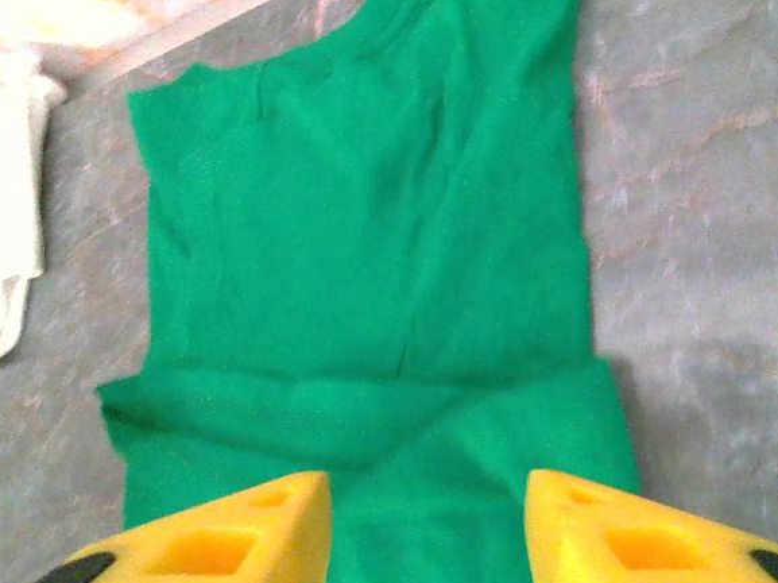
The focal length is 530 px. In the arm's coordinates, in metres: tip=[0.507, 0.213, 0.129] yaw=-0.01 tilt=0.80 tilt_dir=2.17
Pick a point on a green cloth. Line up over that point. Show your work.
Green cloth: pixel (371, 307)
Spot straight below the gripper: (574, 444)
Offset right in the picture ≈ -0.083 m
Offset up in the picture ≈ 0.052 m
Picture right, in the arm's axes = (cos(yaw), sin(yaw)) = (cos(-0.01), sin(-0.01)) = (1.000, -0.010)
Picture up, in the arm's axes = (-sin(yaw), cos(yaw)) = (0.010, 1.000)
Move = offset right × picture right + offset up × picture up = -0.083 × (1.000, -0.010) + 0.052 × (0.010, 1.000) = (-0.082, 0.053) m
Goal = tip + move = (0.507, 0.213) + (-0.082, 0.053) = (0.425, 0.266) m
Distance to move = √((-0.082)² + 0.053²) = 0.098 m
Lined up already (within 0.02 m)? 0.098 ≥ 0.02, so no
